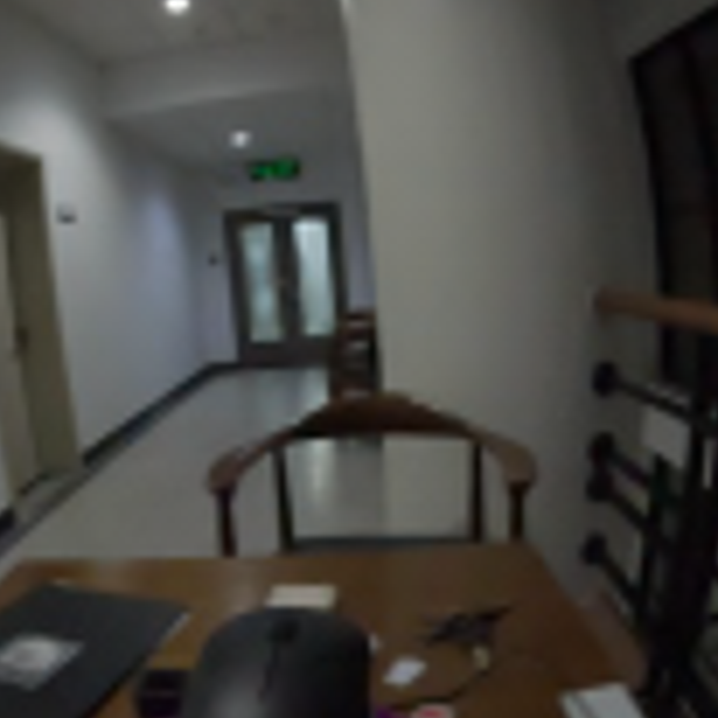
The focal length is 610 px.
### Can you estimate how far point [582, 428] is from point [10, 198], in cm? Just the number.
351.5

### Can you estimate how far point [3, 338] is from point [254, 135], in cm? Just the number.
337.6

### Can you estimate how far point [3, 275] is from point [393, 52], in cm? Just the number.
288.4

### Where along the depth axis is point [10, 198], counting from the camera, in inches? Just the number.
132.0

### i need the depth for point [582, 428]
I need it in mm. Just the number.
1557

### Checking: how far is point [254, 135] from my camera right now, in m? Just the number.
5.718

